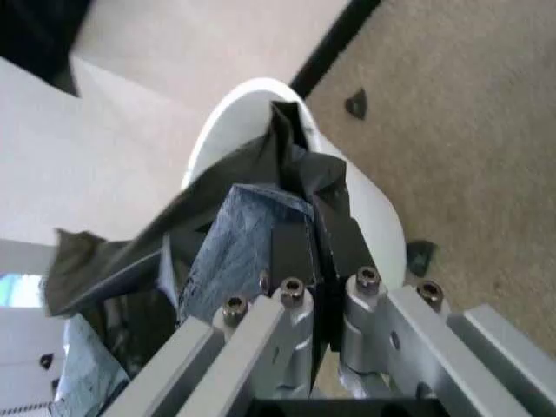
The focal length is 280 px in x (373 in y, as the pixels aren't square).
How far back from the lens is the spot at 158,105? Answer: ~0.548 metres
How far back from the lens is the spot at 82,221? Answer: ~0.689 metres
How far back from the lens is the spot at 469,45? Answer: ~0.412 metres
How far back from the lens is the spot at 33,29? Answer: ~0.373 metres
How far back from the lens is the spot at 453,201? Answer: ~0.400 metres
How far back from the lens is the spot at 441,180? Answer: ~0.415 metres
